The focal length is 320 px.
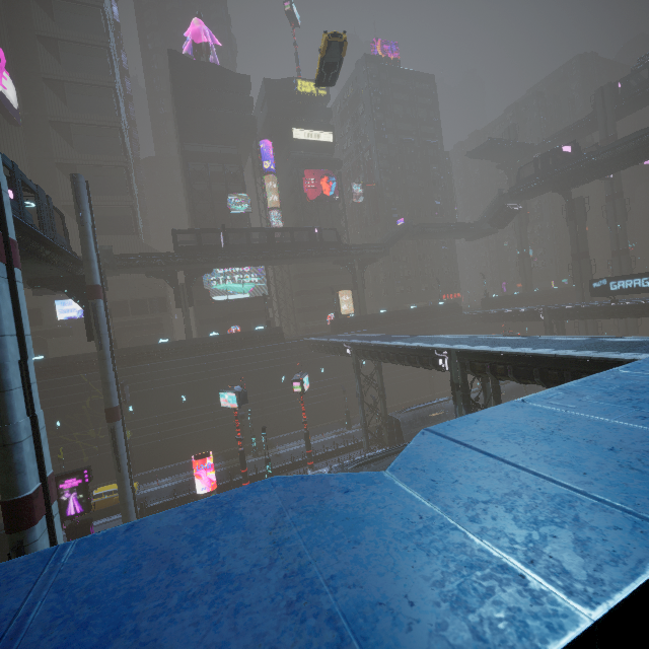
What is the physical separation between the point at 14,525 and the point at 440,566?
607 inches

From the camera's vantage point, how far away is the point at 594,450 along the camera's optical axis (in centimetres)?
152

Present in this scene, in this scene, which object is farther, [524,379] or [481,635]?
[524,379]

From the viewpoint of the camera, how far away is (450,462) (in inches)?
62.2

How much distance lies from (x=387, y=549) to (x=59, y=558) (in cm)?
125

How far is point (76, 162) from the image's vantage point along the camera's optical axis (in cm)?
4741

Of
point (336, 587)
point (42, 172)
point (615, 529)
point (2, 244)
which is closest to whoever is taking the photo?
point (336, 587)

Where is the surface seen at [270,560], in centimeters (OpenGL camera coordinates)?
(-18, -79, -109)

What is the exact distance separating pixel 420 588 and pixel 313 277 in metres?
56.3

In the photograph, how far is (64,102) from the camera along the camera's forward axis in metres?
47.4

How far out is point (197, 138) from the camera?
5053 centimetres

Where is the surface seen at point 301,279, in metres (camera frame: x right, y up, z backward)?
(-3.91, 7.73, -55.56)

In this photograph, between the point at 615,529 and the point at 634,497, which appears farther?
the point at 634,497

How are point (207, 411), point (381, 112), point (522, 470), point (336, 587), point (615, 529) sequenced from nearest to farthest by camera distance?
point (336, 587), point (615, 529), point (522, 470), point (207, 411), point (381, 112)

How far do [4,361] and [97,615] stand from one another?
1390 cm

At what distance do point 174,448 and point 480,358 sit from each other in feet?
116

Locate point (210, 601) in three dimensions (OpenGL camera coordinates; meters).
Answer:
(-0.34, -0.82, -0.96)

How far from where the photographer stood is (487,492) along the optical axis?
1.31 metres

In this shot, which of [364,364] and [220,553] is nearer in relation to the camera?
[220,553]

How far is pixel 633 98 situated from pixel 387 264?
43781 mm

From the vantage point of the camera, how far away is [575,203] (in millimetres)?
47875

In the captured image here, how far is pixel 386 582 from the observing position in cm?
94

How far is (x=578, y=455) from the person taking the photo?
149 cm
